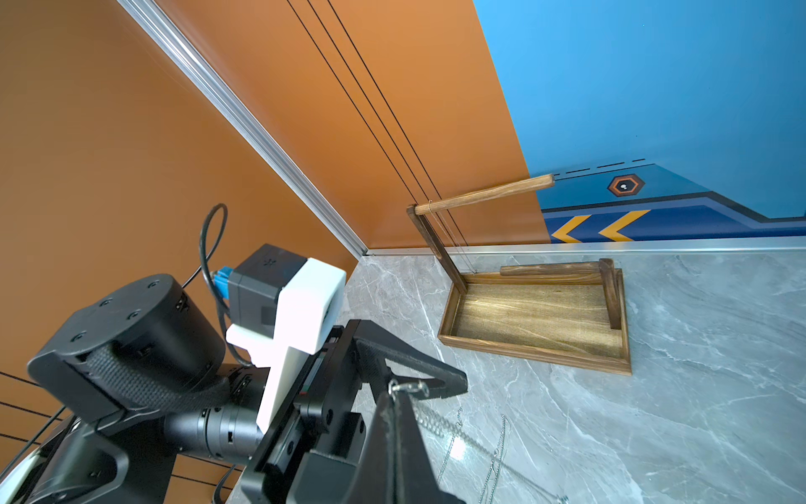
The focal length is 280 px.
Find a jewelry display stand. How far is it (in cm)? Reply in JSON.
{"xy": [532, 351], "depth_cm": 46.4}
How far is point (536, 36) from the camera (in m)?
0.372
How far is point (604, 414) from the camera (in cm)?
39.1
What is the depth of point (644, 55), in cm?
34.2
